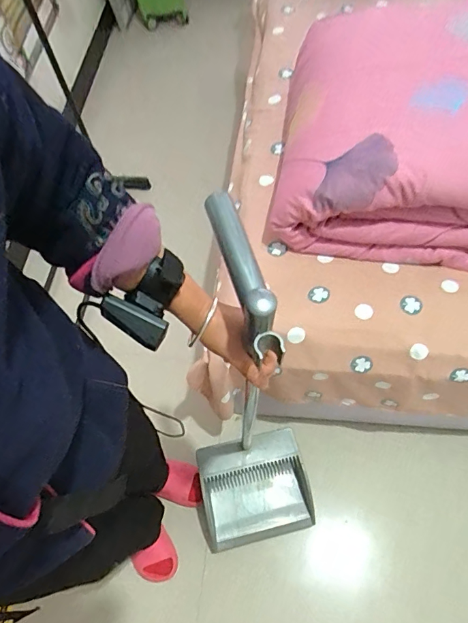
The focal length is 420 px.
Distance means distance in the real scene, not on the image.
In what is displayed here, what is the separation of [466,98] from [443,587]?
3.591 feet

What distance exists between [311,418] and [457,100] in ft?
2.628

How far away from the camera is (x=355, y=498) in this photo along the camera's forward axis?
1085 millimetres

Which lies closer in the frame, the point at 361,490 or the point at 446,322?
the point at 446,322

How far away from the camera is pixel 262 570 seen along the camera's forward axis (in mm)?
1019

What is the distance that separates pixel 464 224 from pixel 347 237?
0.215 m

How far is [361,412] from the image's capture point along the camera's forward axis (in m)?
1.122

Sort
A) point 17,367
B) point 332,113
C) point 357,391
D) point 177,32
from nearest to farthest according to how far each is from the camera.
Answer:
1. point 17,367
2. point 357,391
3. point 332,113
4. point 177,32

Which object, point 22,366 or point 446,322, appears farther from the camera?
point 446,322

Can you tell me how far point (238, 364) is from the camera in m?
0.457

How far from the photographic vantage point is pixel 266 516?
0.992 meters

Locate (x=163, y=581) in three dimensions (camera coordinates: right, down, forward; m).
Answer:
(-0.175, 0.686, 0.975)

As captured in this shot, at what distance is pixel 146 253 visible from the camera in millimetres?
421

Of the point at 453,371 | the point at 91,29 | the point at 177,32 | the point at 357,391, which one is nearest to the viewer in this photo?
the point at 453,371

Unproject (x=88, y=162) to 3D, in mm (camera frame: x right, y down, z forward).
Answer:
(-117, -116, 381)

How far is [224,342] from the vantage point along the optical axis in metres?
0.453

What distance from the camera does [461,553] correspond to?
0.966m

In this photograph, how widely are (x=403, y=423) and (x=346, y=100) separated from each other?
2.692 feet

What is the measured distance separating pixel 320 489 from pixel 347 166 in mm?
820

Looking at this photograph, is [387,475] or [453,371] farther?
[387,475]

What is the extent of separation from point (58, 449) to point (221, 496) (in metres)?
0.789

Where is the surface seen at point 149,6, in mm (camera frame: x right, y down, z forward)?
(-301, -1105, 1817)

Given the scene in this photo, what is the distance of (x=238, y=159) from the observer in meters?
1.136
